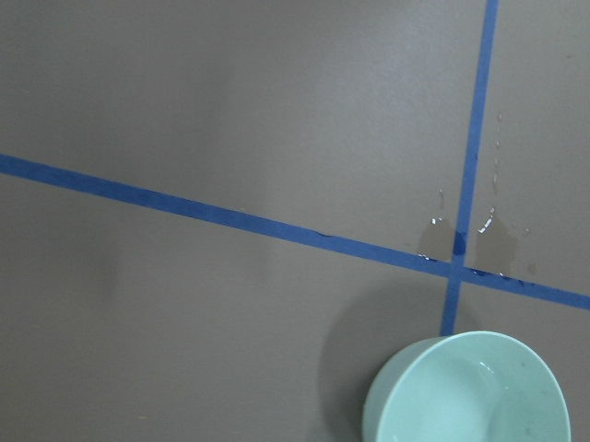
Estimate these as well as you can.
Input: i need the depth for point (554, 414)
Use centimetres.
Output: ~22cm
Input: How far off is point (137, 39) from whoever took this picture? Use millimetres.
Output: ~226mm
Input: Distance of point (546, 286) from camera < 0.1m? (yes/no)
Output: no
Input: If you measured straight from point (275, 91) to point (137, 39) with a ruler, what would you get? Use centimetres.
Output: ~8cm
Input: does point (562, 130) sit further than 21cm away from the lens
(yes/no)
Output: yes
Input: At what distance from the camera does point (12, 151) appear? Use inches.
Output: ~8in
